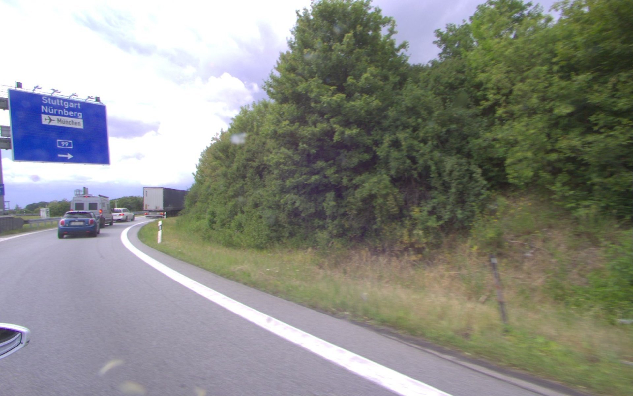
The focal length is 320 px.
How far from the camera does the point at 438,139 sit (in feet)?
31.2

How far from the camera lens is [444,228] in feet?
29.8

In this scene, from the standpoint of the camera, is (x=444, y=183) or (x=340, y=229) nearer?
(x=444, y=183)

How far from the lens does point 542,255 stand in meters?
6.97

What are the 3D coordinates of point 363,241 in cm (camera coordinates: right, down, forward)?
(146, 112, 1005)

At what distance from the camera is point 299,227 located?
12.4 meters

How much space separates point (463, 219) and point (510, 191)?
2.04 metres

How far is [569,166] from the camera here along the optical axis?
770cm

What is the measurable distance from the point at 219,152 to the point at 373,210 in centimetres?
1263

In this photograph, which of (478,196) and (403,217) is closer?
(478,196)

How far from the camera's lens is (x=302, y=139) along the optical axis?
10.9 metres

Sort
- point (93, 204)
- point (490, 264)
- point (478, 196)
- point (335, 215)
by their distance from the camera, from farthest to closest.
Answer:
point (93, 204), point (335, 215), point (478, 196), point (490, 264)

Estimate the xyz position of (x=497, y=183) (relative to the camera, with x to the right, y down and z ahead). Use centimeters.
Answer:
(534, -59, 957)

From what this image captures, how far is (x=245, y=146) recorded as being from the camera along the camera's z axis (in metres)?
15.6

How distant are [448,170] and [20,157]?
109 ft

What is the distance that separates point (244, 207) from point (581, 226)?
12426 millimetres

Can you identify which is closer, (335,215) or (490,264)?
(490,264)

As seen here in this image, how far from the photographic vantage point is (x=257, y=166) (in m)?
14.5

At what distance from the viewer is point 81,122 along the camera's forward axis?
2981cm

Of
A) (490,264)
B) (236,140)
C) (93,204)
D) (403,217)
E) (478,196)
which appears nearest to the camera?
(490,264)

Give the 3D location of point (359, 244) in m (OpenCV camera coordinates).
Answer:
(1.34, 1.22, 10.09)

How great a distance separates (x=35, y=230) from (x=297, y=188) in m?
21.3

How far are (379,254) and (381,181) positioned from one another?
2.04 meters
